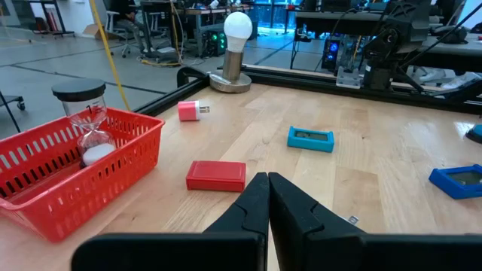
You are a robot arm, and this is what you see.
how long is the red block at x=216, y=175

6.0 centimetres

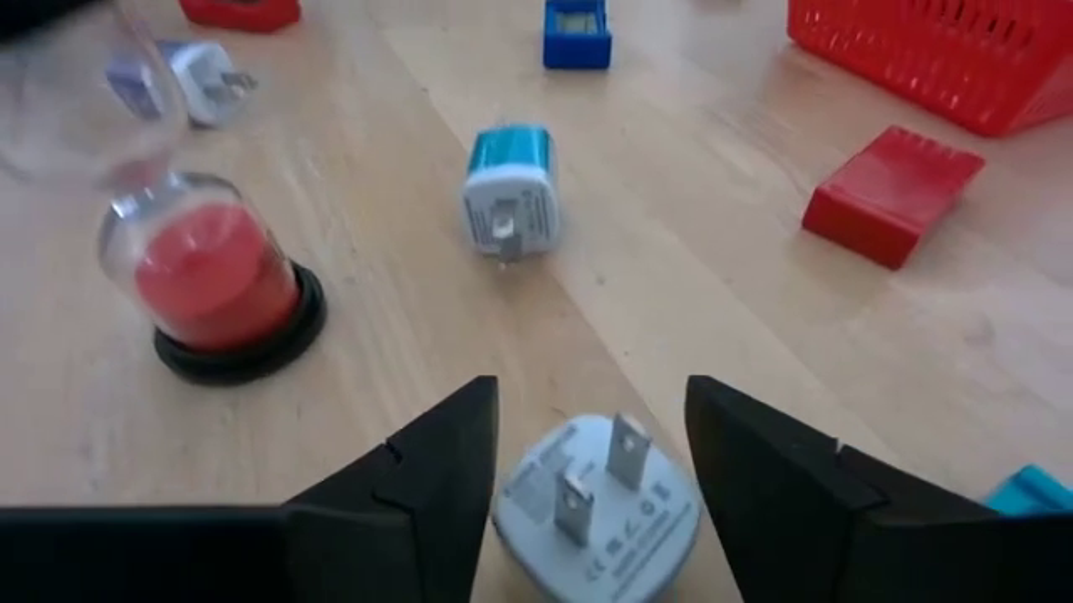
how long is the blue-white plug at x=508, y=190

4.5 centimetres

